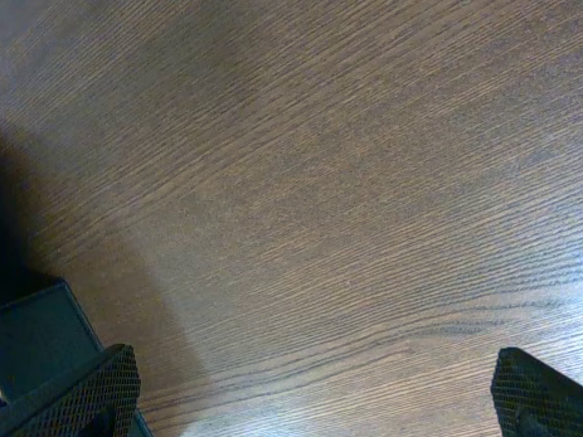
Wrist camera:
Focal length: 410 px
### Nearer to camera: the spot at (466, 39), or the spot at (142, 39)? Reply in plain English.
Should be the spot at (466, 39).

### Of the spot at (105, 380) and the spot at (406, 66), which is a longer way from the camera? Reply in plain English.
The spot at (406, 66) is further.

### Is the spot at (407, 117) at a shallower depth than the spot at (174, 258)? Answer yes or no.
Yes.

### Depth to the spot at (419, 87), please. Give it in centimeters. Reply in plain English.
23.7 cm from the camera.

